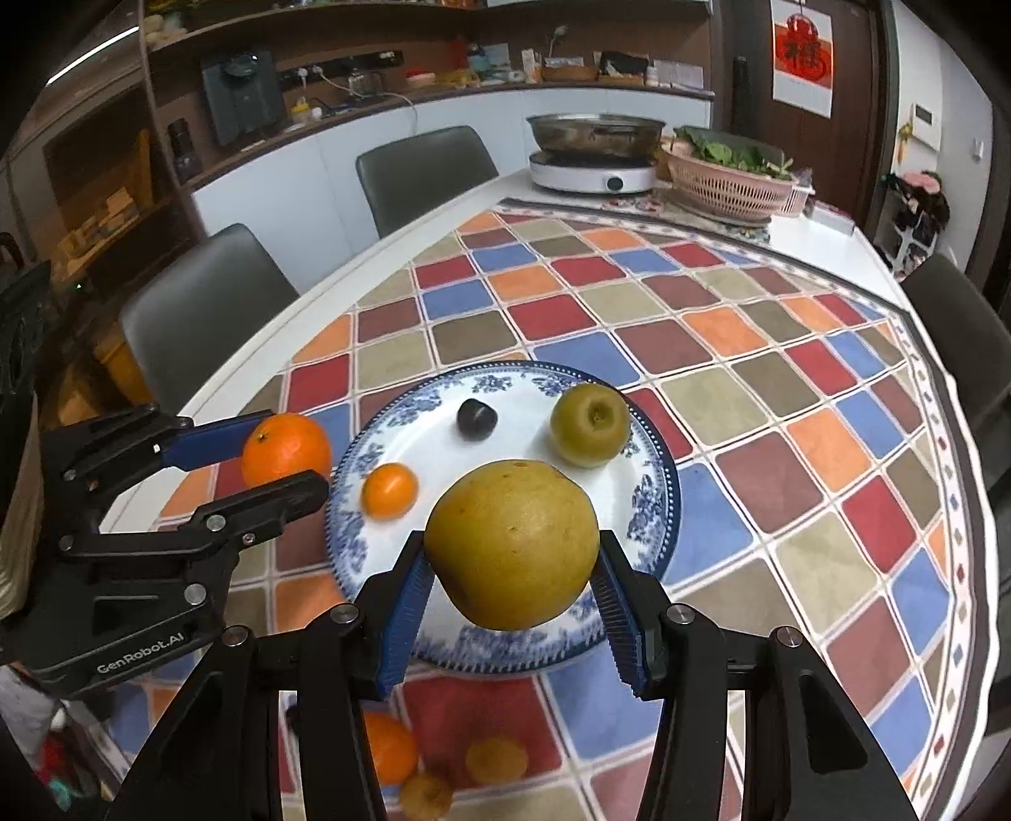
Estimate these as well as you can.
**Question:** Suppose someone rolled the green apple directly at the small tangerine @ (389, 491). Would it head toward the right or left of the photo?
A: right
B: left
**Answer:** B

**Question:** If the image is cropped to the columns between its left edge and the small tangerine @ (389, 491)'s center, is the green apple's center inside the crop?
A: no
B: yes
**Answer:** A

